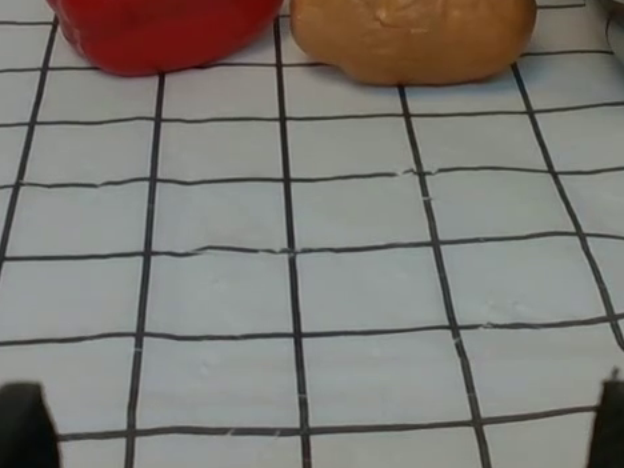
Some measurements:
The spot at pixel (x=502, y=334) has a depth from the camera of 36.2 cm.
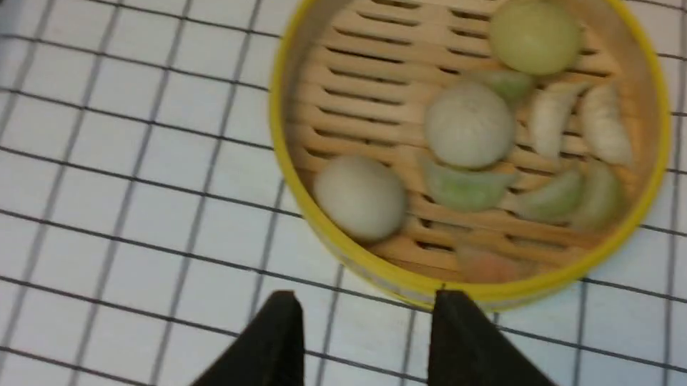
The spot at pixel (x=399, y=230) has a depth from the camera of 37.5 cm.
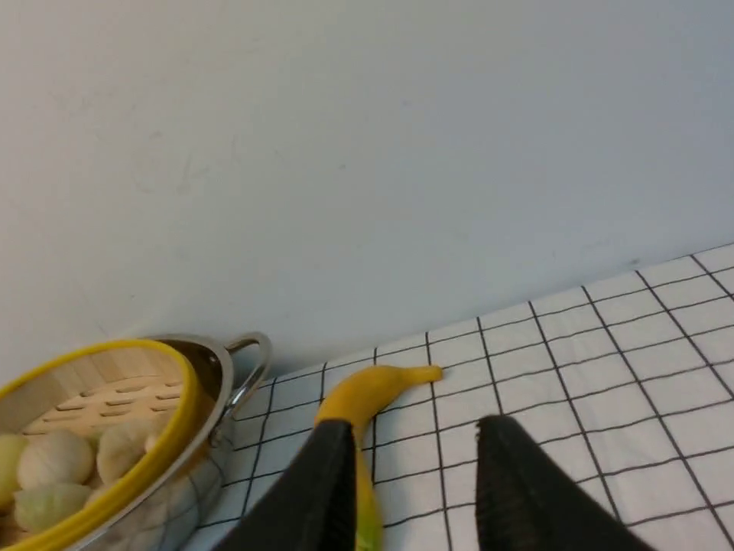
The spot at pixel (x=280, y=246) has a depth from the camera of 57.6 cm.
